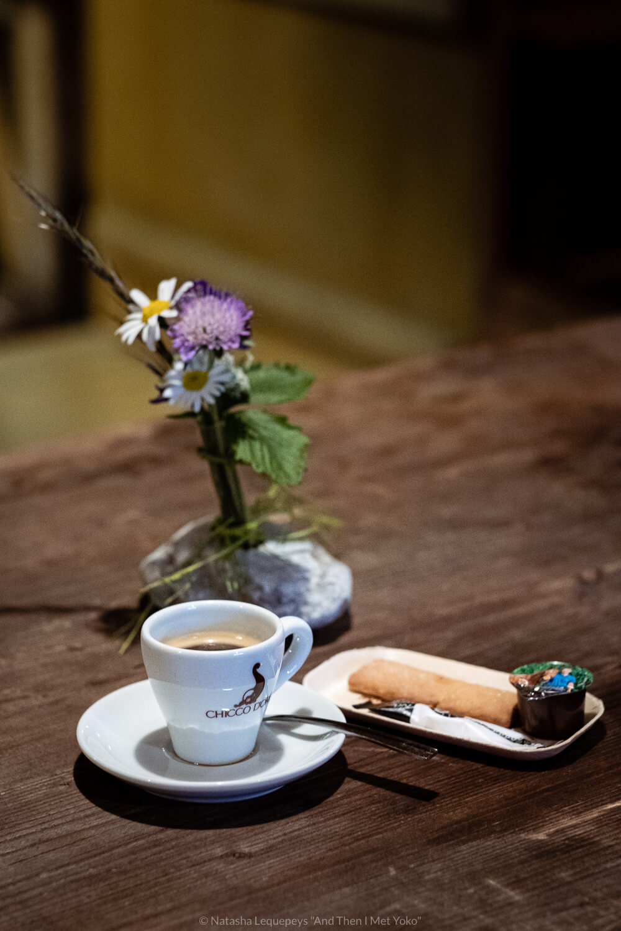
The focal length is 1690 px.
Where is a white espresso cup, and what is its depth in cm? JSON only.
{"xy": [219, 677], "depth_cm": 73.2}
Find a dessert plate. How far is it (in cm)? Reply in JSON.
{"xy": [432, 719], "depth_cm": 79.0}
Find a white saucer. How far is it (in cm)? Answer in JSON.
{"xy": [169, 776], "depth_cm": 74.4}
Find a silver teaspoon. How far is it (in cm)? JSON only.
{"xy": [362, 733], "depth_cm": 74.9}
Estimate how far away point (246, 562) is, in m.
0.908
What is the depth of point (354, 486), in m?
1.135
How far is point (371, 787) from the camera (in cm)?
76.2
